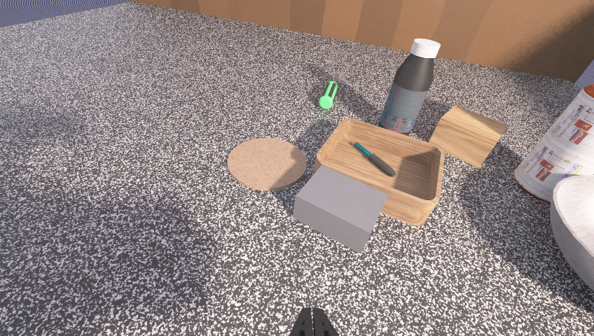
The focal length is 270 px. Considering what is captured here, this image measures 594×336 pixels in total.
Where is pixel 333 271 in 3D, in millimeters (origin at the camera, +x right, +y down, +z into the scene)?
(30, 86, 222)

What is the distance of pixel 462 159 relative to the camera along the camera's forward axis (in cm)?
36.0

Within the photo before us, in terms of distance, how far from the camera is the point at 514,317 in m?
0.208

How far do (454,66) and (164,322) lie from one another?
763 mm

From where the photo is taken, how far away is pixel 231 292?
0.202m

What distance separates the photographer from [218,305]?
0.636 feet

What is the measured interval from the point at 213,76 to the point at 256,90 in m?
0.092

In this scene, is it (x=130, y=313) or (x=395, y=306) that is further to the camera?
(x=395, y=306)

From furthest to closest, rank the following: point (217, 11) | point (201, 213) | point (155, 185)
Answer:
point (217, 11)
point (155, 185)
point (201, 213)

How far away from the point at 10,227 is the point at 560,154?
524 mm

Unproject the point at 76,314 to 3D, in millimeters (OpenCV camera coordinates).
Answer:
(-149, 99, 181)

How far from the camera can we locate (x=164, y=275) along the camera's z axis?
20.7cm

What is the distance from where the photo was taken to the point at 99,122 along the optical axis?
349 mm

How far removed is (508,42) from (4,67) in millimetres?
1019

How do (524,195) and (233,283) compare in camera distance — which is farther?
(524,195)

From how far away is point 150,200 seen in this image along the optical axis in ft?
0.854

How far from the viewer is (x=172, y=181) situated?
28.2 centimetres
